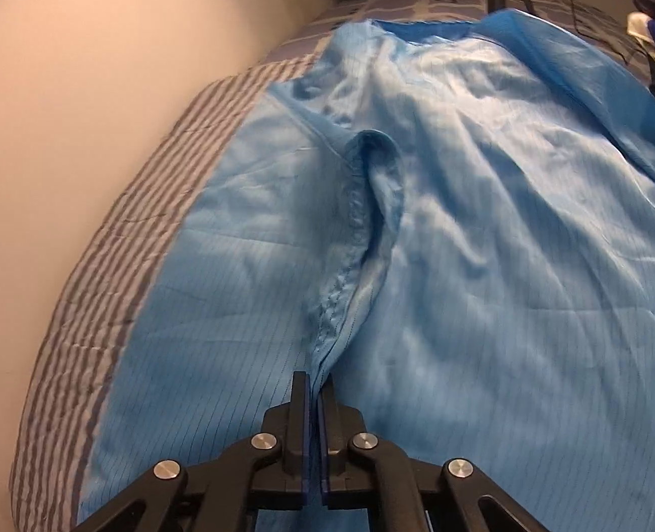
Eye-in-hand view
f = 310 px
Operator: what is distance of the blue garment located at x=479, y=261 to the camera
Answer in a sentence.
Robot: I'd estimate 136 millimeters.
Operator: Is the surface at x=277, y=270 at less than 300 millimeters from the camera? Reply YES or NO.
Robot: YES
Operator: Please report the distance between the lens and the surface at x=430, y=423. Answer in a sentence.
Robot: The camera is 106 millimeters from the surface at x=430, y=423.
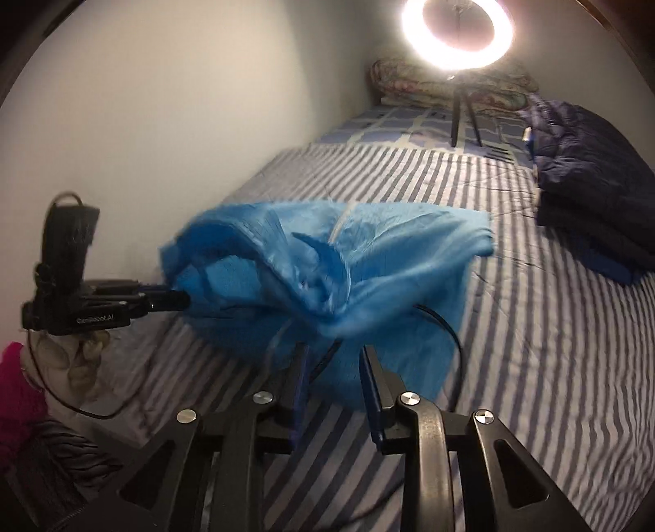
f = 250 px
Operator: what is distance of the bed located at x=532, y=327 to the camera
Answer in a sentence.
Robot: I'd estimate 210 millimeters.
Operator: Is the surface at x=497, y=185 at less than 300 millimeters from the camera? Reply YES or NO.
Robot: NO
Operator: Please report the distance between the lens and the surface at x=423, y=103. Answer in a sentence.
Robot: The camera is 861 millimeters from the surface at x=423, y=103.
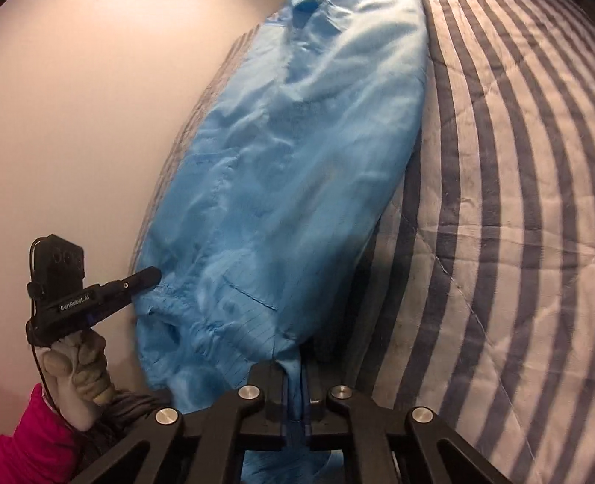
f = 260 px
Operator: what is distance of the quilt located at x=499, y=230 to the camera
Answer in a sentence.
Robot: I'd estimate 96 millimeters.
Operator: Is the surface at x=466, y=288 at less than 240 millimeters from the camera? Reply YES or NO.
Robot: YES
Operator: Please report the distance between the lens and the surface at x=484, y=150. Answer in a sentence.
Robot: The camera is 109 millimeters from the surface at x=484, y=150.
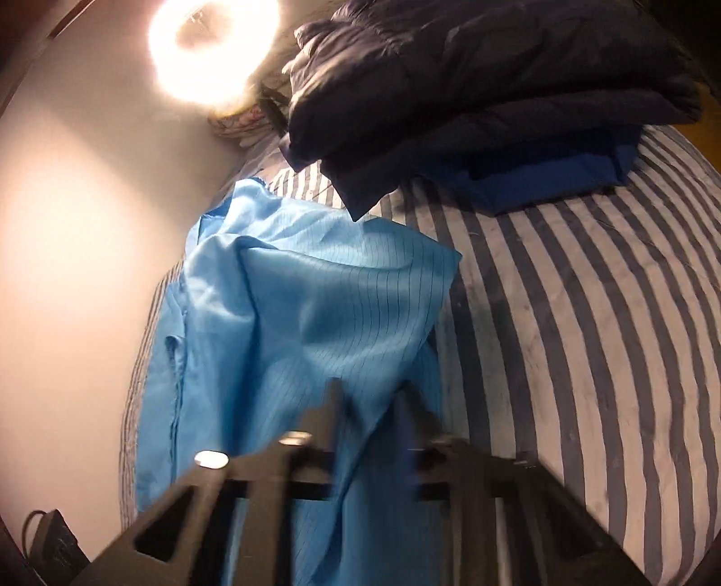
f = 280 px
Operator: what is distance of the surface at x=217, y=177 to the camera
Answer in a sentence.
Robot: I'd estimate 816 millimeters.
Operator: Is the surface at x=583, y=295 at less than 200 millimeters from the camera? Reply YES or NO.
Robot: YES
Operator: Please report the distance between the lens and the surface at x=157, y=133. Answer in a sentence.
Robot: The camera is 577 millimeters from the surface at x=157, y=133.
